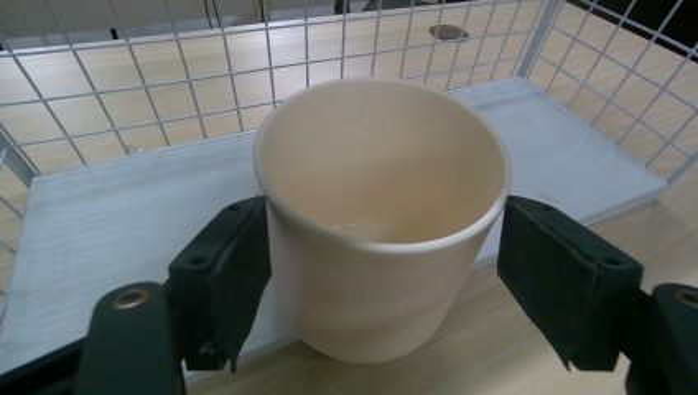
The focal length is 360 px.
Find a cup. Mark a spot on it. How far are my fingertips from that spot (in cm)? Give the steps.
Where the fingertips would meet: pixel (379, 221), depth ≈ 11.4 cm
Cup: pixel (381, 160), depth ≈ 18.0 cm
Ahead = object depth - fingertip depth = 18.0 - 11.4 = 6.6 cm
Right of the fingertips ≈ 0.6 cm
Down from the fingertips ≈ -2.6 cm
Total distance = √(ahead² + right² + down²) = √(6.6² + 0.6² + (-2.6)²) = 7.1 cm
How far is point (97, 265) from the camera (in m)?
0.180
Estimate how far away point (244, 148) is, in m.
0.247
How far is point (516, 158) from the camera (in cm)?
25.9
